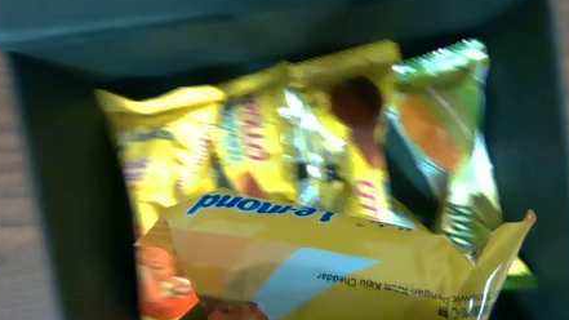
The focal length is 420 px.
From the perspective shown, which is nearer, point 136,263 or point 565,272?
point 565,272

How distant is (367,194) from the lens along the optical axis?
0.601 feet

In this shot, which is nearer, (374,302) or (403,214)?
(374,302)

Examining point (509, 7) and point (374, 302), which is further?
point (509, 7)

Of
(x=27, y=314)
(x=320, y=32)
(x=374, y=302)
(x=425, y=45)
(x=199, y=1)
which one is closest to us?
(x=374, y=302)

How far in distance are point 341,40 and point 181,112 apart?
80mm

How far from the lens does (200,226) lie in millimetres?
72

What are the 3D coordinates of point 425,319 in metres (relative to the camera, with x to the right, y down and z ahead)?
(0.023, 0.026, 0.065)

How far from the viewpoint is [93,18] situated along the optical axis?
5.87 inches

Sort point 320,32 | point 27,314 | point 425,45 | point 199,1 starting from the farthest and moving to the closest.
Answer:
point 27,314 > point 425,45 > point 320,32 > point 199,1

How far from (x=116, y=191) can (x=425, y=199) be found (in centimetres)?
14.9

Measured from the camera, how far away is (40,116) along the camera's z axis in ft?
0.527

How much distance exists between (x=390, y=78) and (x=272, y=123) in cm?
6.1

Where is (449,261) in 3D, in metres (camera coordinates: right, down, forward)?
(0.027, 0.017, 0.066)

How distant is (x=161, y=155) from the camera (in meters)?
0.188

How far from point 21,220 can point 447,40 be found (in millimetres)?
240

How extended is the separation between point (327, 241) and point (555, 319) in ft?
0.518

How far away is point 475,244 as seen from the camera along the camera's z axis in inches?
7.18

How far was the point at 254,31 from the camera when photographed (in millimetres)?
168

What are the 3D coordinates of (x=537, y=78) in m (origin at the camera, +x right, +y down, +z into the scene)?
(0.101, -0.033, 0.156)

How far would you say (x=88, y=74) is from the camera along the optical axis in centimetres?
19.1

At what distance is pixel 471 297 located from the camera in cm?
6.4

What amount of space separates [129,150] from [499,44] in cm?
17.2
